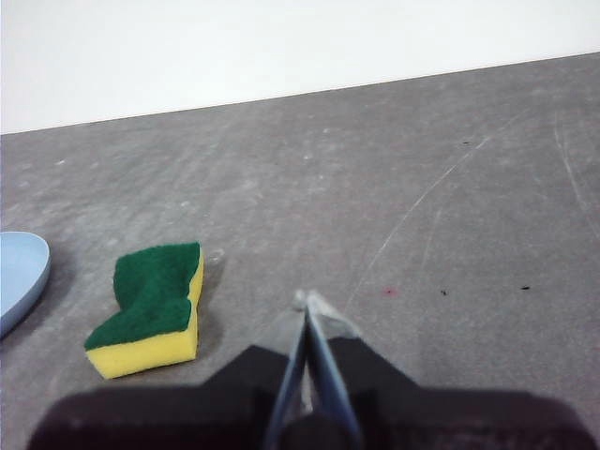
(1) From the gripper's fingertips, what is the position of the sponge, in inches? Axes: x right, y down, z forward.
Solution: -4.2, 0.7, 6.7
